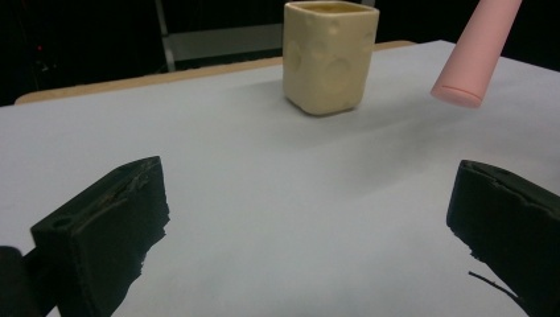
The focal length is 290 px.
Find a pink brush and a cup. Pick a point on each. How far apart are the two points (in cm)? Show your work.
Pink brush: pixel (460, 89), depth: about 17.0 cm
Cup: pixel (329, 27), depth: about 27.5 cm
Gap across the image: about 10.4 cm
Depth gap = 27.5 - 17.0 = 10.5 cm
Total distance = sqrt(gap across the image^2 + depth gap^2) = sqrt(10.4^2 + 10.5^2) = 14.8 cm
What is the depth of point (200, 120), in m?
0.326
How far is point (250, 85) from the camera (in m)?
0.414
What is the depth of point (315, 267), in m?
0.179
